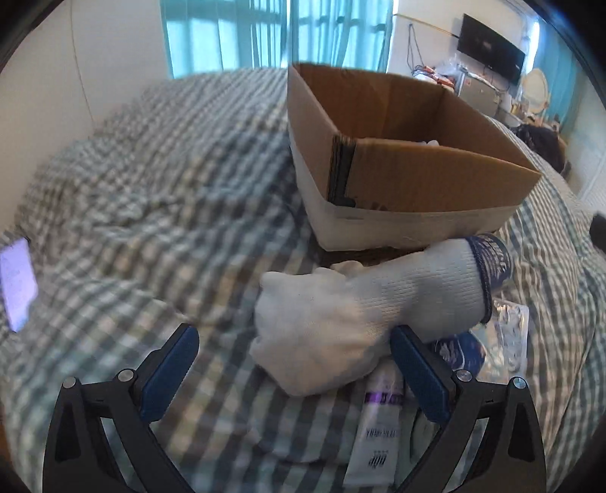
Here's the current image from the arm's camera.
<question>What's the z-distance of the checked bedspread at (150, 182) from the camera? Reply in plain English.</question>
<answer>From the look of it, the checked bedspread at (150, 182) is 24.8 cm from the camera.</answer>
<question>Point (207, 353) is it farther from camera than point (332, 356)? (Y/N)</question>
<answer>Y</answer>
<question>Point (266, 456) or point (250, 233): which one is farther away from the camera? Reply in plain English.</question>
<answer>Of the pair point (266, 456) and point (250, 233), the one farther out is point (250, 233).</answer>
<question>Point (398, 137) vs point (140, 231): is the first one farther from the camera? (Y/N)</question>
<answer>Y</answer>
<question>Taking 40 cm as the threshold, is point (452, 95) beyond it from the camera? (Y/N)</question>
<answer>N</answer>
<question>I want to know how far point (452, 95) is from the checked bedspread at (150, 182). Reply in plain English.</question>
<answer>Straight-line distance, point (452, 95) to the checked bedspread at (150, 182): 41.2 cm.</answer>
